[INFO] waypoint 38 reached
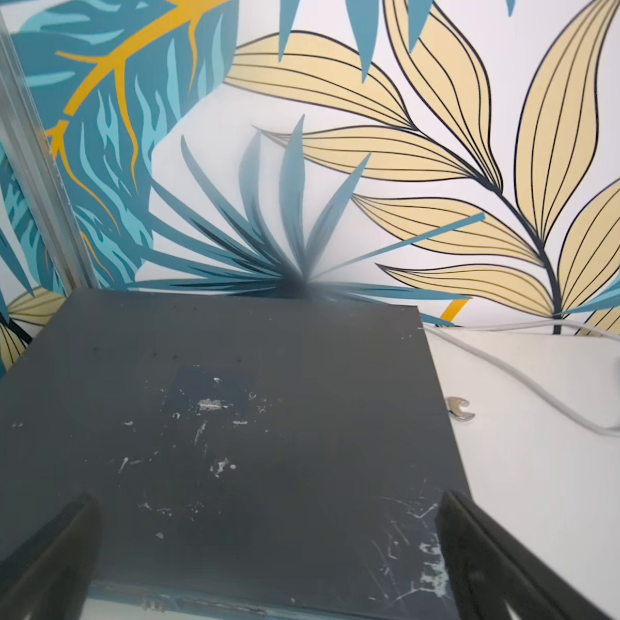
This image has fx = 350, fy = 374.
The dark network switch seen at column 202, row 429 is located 223 millimetres from the end effector's fingertips.
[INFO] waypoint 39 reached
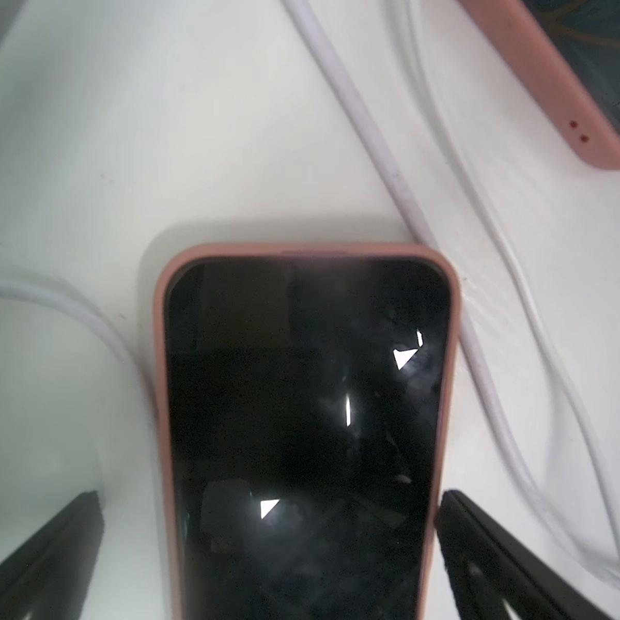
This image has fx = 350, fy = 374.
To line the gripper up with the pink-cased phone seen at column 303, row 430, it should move 9 millimetres to the right and 22 millimetres up.
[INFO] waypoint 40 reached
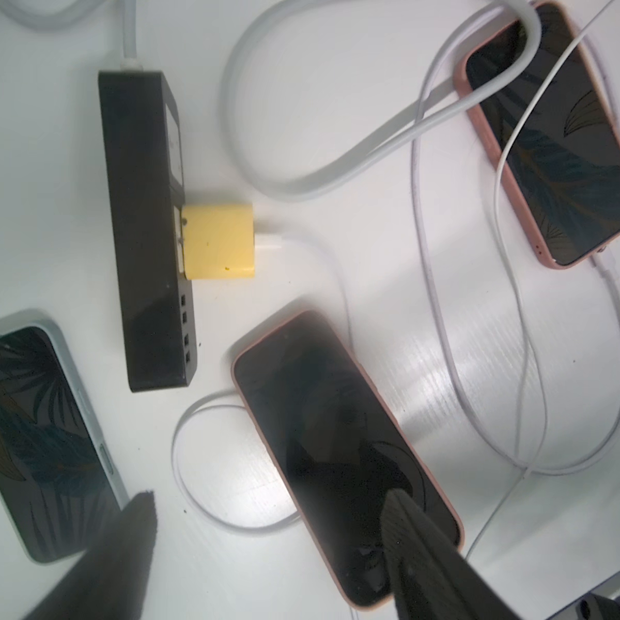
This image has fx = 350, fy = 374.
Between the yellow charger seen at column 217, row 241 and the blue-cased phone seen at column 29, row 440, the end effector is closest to the yellow charger.
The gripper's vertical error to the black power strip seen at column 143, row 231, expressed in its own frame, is 40 millimetres up.
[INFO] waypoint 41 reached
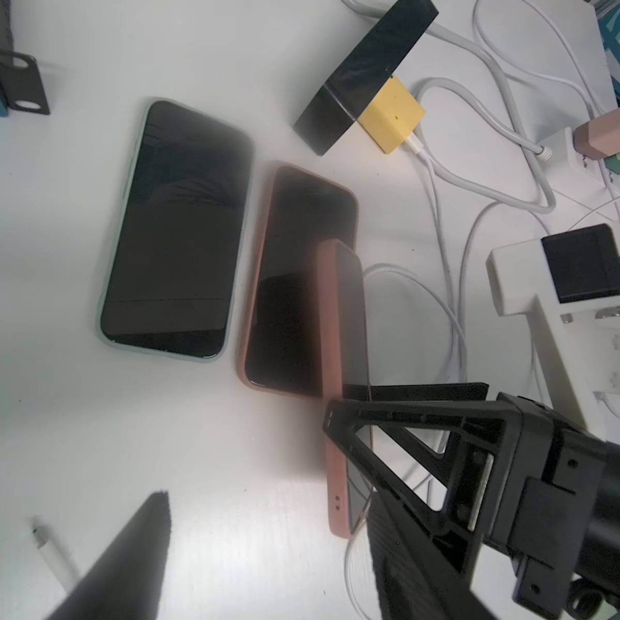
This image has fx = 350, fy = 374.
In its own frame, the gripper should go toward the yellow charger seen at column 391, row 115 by 99 millimetres to the right and 91 millimetres up.
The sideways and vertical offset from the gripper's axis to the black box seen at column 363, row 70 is 65 millimetres to the right and 116 millimetres up.
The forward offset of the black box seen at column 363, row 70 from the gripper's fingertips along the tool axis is 217 millimetres.
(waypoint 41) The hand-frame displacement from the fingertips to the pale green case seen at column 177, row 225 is 54 millimetres to the left, 35 millimetres up and 145 millimetres forward.
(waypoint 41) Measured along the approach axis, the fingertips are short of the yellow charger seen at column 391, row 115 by 246 millimetres.
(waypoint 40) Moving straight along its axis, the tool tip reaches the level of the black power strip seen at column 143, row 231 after 113 millimetres.
